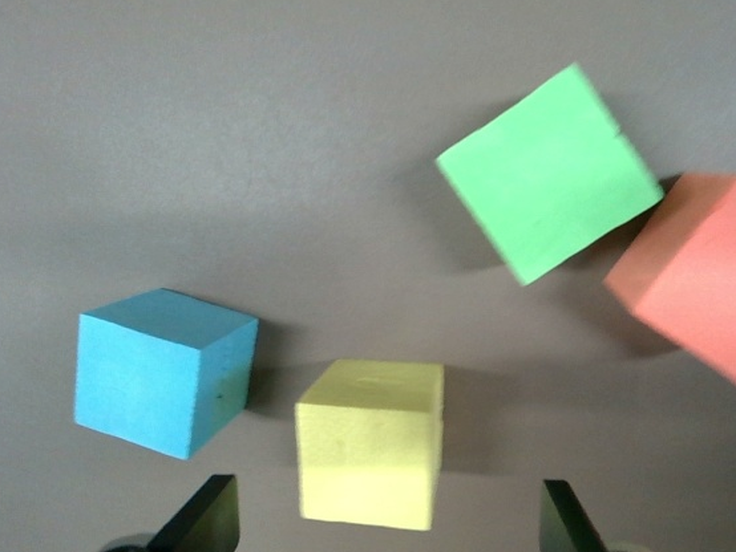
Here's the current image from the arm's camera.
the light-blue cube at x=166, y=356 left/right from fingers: Left 11 cm.
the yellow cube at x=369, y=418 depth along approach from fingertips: 6 cm.
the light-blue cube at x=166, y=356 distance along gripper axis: 7 cm.
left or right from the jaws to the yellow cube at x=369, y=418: Left.
